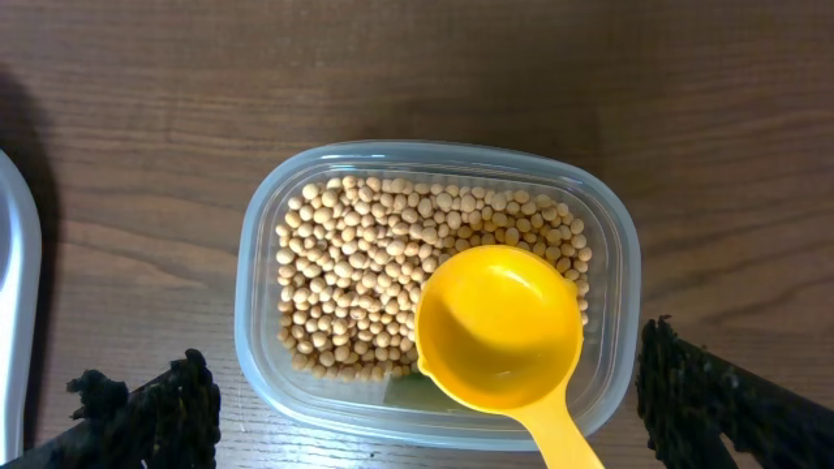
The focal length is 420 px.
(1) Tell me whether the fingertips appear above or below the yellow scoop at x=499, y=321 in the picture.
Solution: Below.
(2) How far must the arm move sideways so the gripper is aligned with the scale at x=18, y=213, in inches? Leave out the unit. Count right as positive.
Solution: -8.6
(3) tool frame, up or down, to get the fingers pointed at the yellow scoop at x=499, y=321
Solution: down
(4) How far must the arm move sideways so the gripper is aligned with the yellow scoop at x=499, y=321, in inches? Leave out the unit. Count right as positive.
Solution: +1.4
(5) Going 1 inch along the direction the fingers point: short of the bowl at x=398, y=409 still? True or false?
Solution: True.
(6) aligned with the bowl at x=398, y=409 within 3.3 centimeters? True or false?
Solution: False.
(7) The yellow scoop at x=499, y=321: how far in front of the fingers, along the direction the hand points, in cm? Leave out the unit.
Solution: 7.3
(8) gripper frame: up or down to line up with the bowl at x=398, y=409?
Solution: down
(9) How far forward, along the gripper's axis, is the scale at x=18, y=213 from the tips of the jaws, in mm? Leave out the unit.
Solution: 141
